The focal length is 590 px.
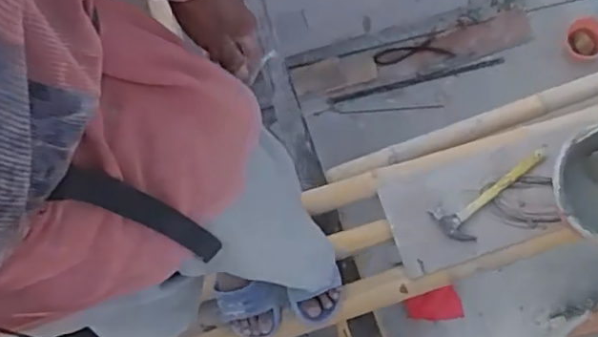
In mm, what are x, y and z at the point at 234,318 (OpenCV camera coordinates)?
(-128, 308, 1215)

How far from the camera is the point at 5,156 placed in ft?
0.953

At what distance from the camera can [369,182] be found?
4.254 ft

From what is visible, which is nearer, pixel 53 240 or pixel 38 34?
pixel 38 34

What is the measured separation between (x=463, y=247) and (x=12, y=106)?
103.7 cm

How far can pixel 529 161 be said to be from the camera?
1.219 metres

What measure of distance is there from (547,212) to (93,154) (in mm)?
1006

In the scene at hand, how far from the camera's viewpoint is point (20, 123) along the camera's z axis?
0.287 m

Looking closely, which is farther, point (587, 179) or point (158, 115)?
point (587, 179)

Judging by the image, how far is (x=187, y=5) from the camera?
0.536m

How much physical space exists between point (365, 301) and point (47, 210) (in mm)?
897

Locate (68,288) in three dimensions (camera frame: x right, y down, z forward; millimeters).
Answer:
(-188, 102, 518)

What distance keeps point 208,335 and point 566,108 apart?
3.248ft

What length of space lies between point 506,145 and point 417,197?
0.234 meters

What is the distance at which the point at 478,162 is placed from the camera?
1.271m

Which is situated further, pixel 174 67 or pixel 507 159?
pixel 507 159

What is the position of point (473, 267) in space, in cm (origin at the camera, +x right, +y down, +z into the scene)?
(37.2, 21.0, 120.3)

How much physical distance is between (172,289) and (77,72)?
1.296 ft

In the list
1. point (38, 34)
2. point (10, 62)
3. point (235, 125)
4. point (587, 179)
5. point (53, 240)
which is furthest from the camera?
point (587, 179)

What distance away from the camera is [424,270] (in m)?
1.197

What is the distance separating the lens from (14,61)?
261 millimetres

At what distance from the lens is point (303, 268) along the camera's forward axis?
2.592ft

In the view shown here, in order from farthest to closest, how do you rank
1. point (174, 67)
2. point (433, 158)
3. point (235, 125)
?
point (433, 158), point (235, 125), point (174, 67)
